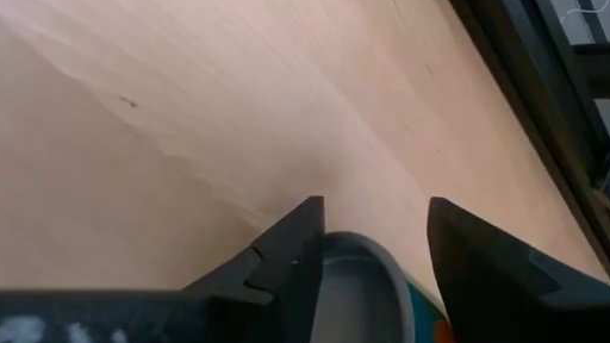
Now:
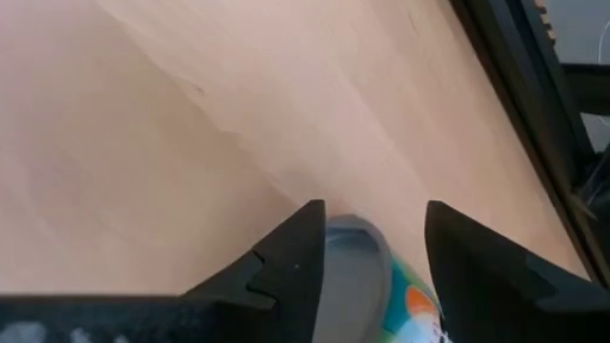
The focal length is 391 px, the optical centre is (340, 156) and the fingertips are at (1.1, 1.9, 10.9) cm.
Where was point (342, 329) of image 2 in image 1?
out of view
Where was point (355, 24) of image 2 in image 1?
[325, 4]
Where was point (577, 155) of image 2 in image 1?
[593, 143]
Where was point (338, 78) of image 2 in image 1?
[311, 72]
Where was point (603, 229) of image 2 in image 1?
out of view
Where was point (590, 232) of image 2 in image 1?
out of view
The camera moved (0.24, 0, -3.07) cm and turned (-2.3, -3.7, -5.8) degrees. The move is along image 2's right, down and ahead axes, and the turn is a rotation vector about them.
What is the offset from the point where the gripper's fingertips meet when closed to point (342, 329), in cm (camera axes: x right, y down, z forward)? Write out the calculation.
Same point in image 1: out of view, so can't triangulate
Depth by eye ≈ 12.7 cm
Right of the camera = (x - centre x) * depth / focal length = (342 - 340) * 12.7 / 391 = 0.1 cm
Down from the camera = (y - centre y) * depth / focal length = (329 - 156) * 12.7 / 391 = 5.6 cm
Offset = (right, down, depth) - fingertips = (0.1, 5.6, 12.7) - (1.1, 1.9, 10.9) = (-1.0, 3.7, 1.8) cm
Between the fingers? no
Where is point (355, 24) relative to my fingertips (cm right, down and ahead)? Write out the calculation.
Same point in image 1: (325, 4)
Lens distortion: small
Corrected for the turn = (325, 4) rotated by (2.3, 3.7, 5.8) degrees = (367, -14)
Parallax in y = -14 - 24 = -38 px
Pixels from centre = -14 - 156 = -170 px
Depth = (focal length * move down - pixels from centre * move ahead) / parallax = (391 * 0 - (-170) * (-3.07)) / (-38) = (0 - 521.9) / (-38) = -521.9 / (-38) = 13.7 cm
Right of the camera = (x - centre x) * depth / focal length = (355 - 340) * 13.7 / 391 = 0.5 cm
Down from the camera = (y - centre y) * depth / focal length = (24 - 156) * 13.7 / 391 = -4.6 cm
Offset = (right, down, depth) - fingertips = (0.5, -4.6, 13.7) - (1.1, 1.9, 10.9) = (-0.6, -6.5, 2.8) cm
Between the fingers? no
